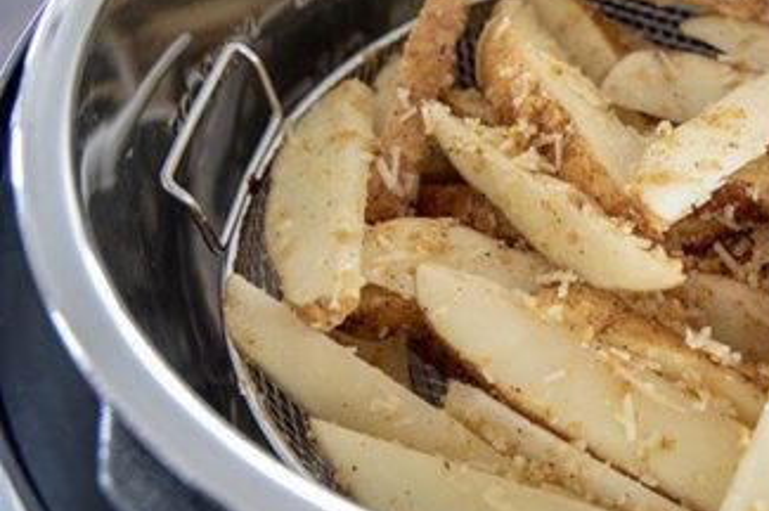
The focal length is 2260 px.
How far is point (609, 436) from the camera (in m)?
0.44
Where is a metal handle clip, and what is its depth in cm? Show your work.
Position in the image: (190, 128)
Endpoints: (202, 235), (244, 46)
Span in the image = √((244 − 202)² + (235 − 46)²) = 194 px
Actual span ≈ 4.4 cm
Depth = focal length × actual span ÷ span in the image = 2260 × 4.4 ÷ 194 = 51.3 cm
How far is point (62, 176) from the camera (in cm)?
42.0
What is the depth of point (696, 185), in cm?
45.6
